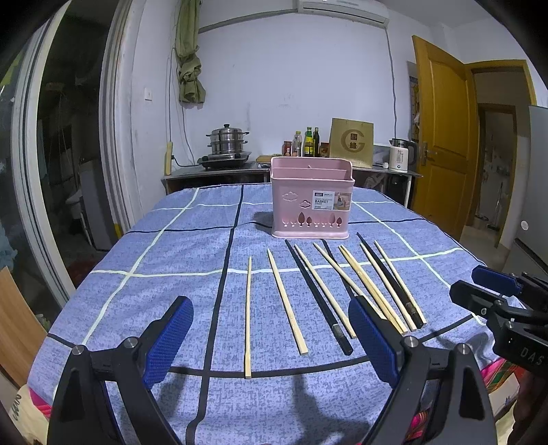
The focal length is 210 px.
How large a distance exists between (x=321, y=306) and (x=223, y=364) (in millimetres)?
125

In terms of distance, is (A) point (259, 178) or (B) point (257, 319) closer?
(B) point (257, 319)

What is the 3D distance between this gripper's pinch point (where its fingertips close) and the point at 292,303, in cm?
11.7

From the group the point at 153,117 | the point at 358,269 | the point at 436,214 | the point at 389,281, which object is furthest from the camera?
the point at 436,214

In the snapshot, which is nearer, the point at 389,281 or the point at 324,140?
the point at 389,281

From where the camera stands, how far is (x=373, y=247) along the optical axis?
1.123ft

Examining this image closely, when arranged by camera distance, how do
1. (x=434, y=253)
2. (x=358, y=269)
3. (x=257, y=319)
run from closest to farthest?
(x=257, y=319) → (x=358, y=269) → (x=434, y=253)

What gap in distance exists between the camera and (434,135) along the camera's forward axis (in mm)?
1117

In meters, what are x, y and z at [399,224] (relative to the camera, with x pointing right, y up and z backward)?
(0.302, 0.035, -0.430)

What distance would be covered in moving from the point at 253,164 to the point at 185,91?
90.8 cm

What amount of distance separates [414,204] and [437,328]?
1.556 metres

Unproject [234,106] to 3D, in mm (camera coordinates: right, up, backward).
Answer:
(-304, 1102, -1475)

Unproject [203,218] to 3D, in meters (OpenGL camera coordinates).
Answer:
(-0.159, 0.048, -0.473)

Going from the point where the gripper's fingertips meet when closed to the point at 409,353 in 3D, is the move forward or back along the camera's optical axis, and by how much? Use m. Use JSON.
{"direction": "back", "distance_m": 0.073}

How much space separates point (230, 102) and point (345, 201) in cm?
161.0

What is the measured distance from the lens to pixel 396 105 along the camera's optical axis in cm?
134.9

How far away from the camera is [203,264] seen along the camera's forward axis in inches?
12.12

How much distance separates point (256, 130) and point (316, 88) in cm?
63.1

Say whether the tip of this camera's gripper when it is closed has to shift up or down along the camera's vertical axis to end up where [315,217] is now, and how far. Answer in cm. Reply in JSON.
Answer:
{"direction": "up", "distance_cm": 7.4}

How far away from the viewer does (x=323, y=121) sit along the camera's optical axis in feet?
4.915

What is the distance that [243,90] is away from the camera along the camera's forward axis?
1.408m

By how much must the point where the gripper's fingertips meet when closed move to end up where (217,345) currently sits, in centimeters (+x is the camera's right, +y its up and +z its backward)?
(-5.2, -6.8, -5.2)

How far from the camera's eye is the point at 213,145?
1345 millimetres

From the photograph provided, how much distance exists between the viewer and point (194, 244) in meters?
0.356

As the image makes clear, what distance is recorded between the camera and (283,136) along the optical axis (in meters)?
1.578

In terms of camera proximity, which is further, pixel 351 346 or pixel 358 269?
pixel 358 269

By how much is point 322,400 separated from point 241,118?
1.814m
